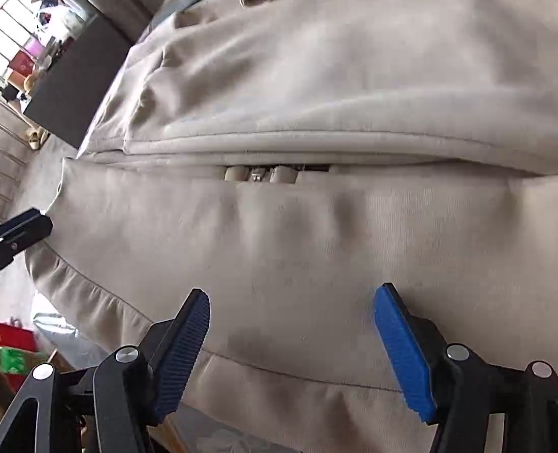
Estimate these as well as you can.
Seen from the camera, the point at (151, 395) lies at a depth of 67mm.
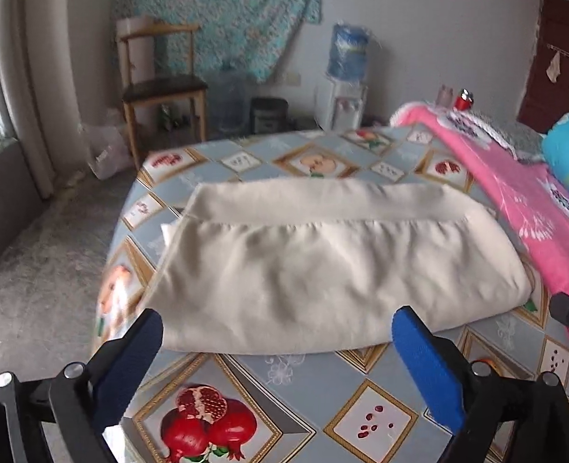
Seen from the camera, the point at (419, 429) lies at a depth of 194mm.
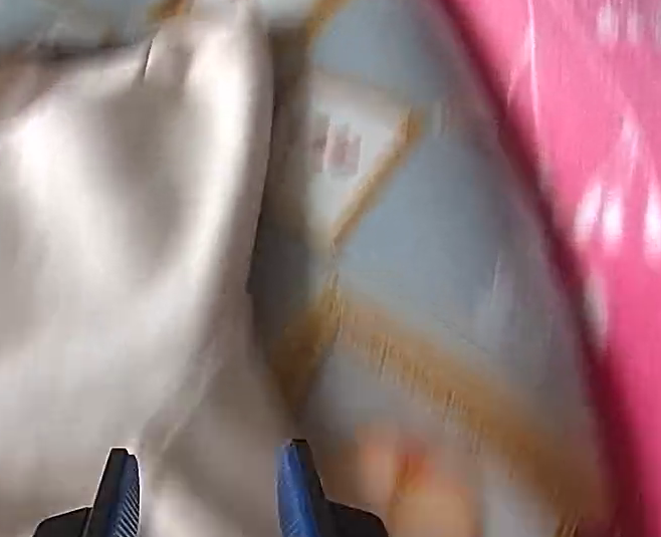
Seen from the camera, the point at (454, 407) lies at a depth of 178mm.
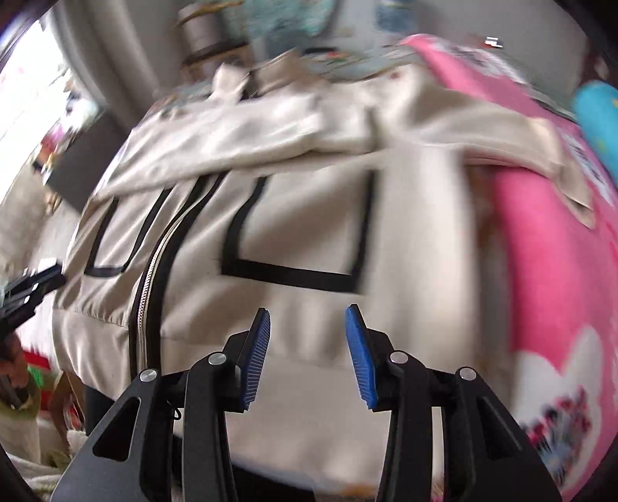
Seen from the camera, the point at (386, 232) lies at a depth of 192mm.
